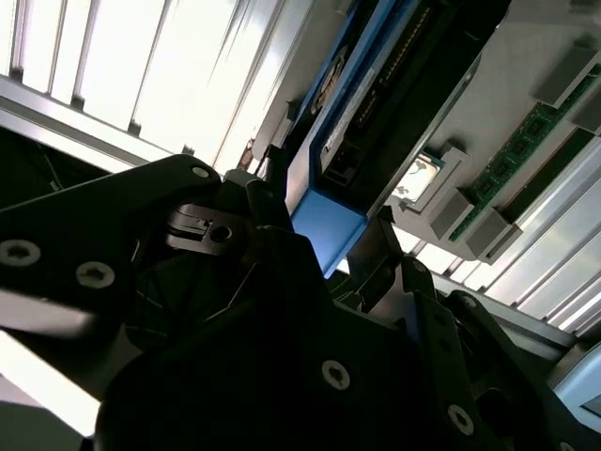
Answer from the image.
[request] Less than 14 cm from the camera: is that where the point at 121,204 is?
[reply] yes
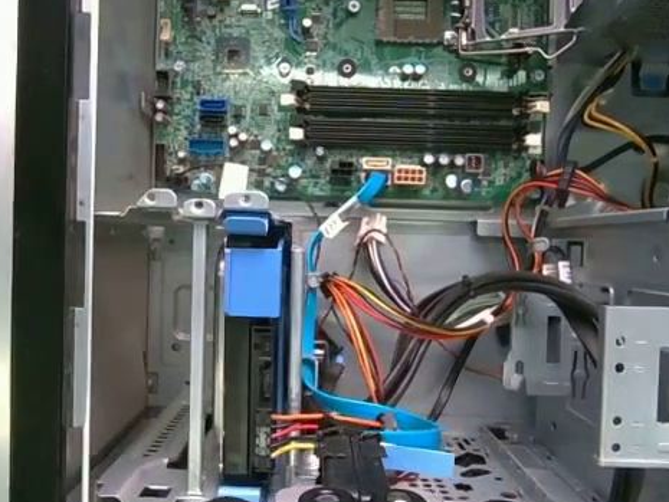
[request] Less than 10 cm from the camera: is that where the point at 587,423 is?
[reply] no
